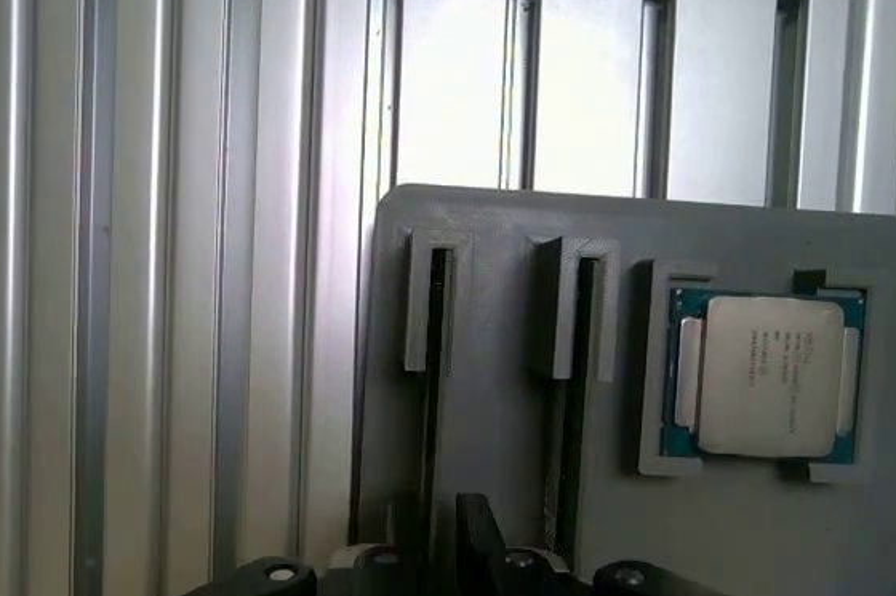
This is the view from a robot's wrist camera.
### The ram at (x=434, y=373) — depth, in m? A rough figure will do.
about 0.16 m

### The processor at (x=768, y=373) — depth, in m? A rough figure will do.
about 0.16 m

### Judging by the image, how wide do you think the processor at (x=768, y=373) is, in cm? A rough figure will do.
about 5 cm

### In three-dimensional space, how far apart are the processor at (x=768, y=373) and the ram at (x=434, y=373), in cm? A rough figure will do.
about 9 cm

